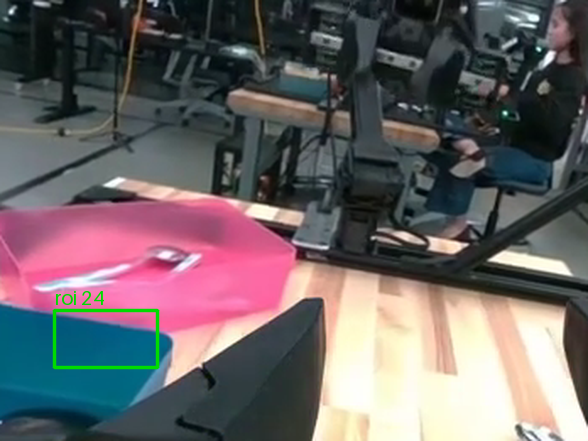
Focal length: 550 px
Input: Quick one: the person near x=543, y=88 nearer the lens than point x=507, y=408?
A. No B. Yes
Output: A
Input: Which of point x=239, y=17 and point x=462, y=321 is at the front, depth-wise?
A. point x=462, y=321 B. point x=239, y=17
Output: A
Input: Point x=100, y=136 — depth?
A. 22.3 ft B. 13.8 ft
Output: B
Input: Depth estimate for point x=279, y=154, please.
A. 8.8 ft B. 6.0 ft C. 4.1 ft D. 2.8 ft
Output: A
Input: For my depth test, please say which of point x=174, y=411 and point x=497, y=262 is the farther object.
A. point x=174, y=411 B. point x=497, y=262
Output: B
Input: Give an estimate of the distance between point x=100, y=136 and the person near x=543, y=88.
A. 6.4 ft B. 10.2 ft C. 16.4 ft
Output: B
